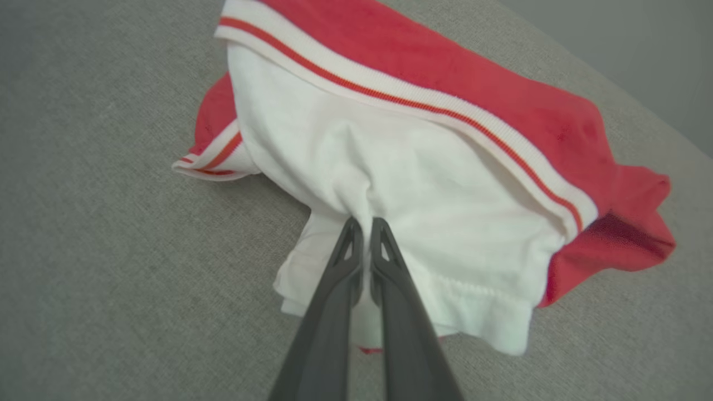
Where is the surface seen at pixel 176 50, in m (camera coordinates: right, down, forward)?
(-0.120, -0.099, 0.178)

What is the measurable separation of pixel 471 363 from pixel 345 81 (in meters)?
0.147

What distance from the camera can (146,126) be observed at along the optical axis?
159 mm

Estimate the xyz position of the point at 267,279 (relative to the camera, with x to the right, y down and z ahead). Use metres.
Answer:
(-0.046, 0.042, 0.140)

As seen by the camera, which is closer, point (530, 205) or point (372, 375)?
point (530, 205)

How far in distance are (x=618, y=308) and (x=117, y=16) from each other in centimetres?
38.0

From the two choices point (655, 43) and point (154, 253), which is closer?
point (154, 253)

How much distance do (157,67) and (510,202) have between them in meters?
0.218

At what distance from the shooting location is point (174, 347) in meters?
0.129

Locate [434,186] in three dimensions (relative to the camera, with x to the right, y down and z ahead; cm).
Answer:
(2.9, -0.5, 10.1)

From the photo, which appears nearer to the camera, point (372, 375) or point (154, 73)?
point (372, 375)

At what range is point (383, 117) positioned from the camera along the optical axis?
0.105 meters

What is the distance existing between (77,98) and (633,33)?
0.611 metres

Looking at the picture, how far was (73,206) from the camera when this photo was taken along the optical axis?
0.473 feet

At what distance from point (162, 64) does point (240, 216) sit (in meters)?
0.119

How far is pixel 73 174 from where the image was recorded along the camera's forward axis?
14.9 centimetres

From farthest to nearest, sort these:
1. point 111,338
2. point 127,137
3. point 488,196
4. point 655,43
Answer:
point 655,43, point 127,137, point 111,338, point 488,196

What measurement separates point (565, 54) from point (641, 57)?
0.840 feet

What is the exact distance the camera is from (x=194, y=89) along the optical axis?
6.66 inches

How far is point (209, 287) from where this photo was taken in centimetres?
13.7

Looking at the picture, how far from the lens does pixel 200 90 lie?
16.9 cm

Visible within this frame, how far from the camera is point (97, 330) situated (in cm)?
12.9

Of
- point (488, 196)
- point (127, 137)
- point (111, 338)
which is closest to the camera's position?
point (488, 196)
